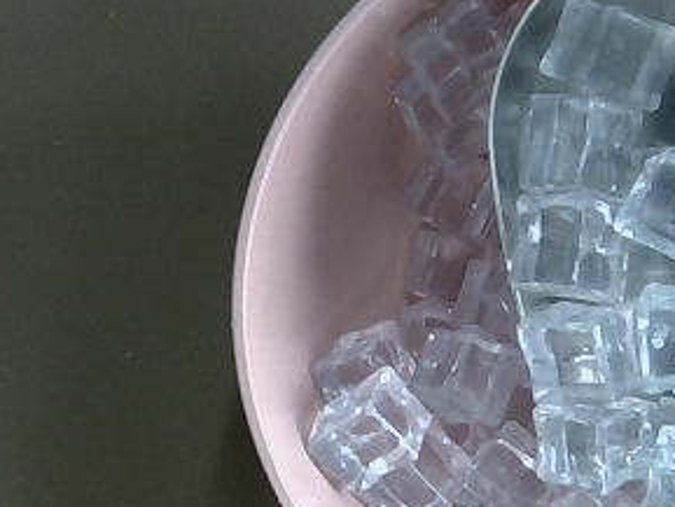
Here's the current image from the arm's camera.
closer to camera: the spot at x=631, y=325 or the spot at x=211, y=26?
The spot at x=631, y=325
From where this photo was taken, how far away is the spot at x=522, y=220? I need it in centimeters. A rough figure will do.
~26 cm
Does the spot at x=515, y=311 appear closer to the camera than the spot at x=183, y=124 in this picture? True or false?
True
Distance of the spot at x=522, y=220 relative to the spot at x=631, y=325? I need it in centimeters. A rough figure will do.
~4 cm
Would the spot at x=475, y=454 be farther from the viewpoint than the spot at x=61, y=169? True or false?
False
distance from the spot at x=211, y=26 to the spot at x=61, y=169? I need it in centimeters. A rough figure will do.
~7 cm
